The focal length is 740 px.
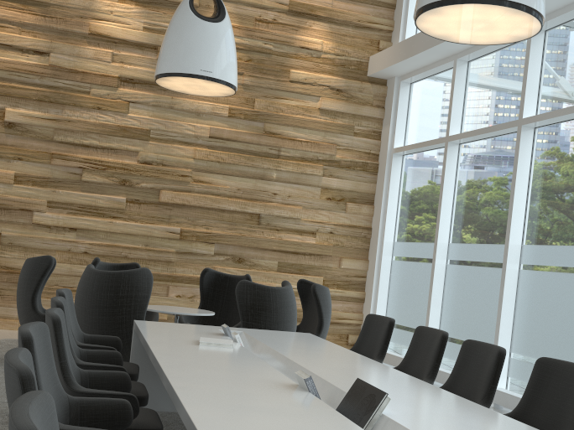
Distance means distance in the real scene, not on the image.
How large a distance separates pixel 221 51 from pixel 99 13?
3.67 meters

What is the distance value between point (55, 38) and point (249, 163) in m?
3.15

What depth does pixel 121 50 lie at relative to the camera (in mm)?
10795

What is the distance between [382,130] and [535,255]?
13.7 feet

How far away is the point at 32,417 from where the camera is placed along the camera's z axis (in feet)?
5.12

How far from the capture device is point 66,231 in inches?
414

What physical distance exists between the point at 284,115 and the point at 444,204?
2889 mm

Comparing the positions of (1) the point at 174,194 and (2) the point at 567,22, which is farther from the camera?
(1) the point at 174,194

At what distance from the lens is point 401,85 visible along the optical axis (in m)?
11.4

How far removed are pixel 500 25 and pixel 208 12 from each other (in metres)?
6.69

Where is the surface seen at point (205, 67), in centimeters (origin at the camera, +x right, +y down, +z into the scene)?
(-82, -149, 771)

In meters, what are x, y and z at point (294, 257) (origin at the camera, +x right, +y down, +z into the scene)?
(0.11, 0.65, 11.23)

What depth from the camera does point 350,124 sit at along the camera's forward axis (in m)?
11.5

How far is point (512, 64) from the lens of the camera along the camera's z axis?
898 centimetres

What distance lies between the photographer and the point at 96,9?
1072 cm

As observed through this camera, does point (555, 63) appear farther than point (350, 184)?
No

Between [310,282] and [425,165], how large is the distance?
309cm

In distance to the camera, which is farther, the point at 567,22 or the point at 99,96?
the point at 99,96

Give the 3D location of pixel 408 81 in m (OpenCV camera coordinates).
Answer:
(1.83, -2.00, 11.34)

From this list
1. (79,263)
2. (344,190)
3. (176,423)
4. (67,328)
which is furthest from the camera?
(344,190)

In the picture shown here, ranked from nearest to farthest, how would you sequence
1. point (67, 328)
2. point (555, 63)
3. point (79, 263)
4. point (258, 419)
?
point (258, 419) → point (67, 328) → point (555, 63) → point (79, 263)

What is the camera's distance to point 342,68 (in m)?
11.5

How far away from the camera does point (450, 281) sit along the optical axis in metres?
9.64
